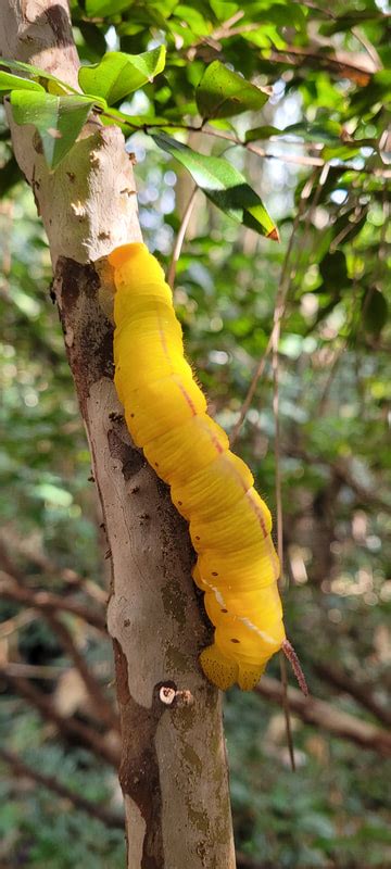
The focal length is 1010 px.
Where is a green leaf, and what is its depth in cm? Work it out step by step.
Location: (223, 186)
Opposite edges: (156, 134), (278, 236)
Span in the image = sqrt((278 - 156)^2 + (236 - 134)^2) = 159 px
True span ≈ 3.6 cm
Distance = focal length * true span / span in the image = 1010 * 3.6 / 159 = 22.9 cm
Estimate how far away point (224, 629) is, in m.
0.209
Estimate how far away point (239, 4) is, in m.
0.258
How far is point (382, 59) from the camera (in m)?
0.281
